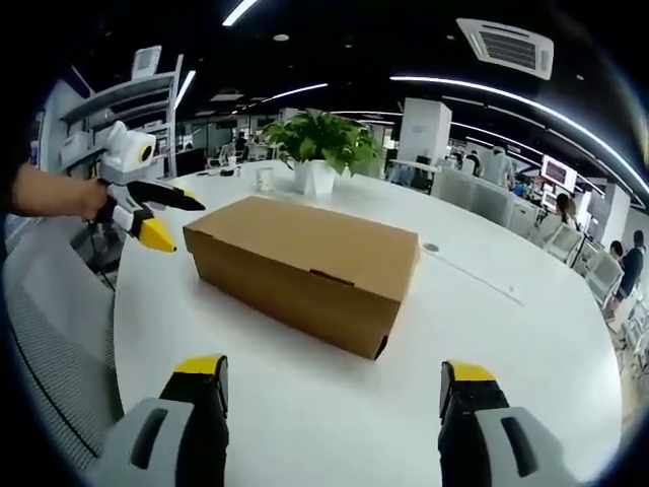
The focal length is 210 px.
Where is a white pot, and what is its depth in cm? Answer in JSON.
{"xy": [314, 175], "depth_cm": 66.8}
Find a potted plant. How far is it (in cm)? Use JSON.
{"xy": [326, 142], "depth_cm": 59.8}
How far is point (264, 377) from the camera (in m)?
0.180
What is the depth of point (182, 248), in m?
0.364
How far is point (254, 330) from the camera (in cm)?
22.9
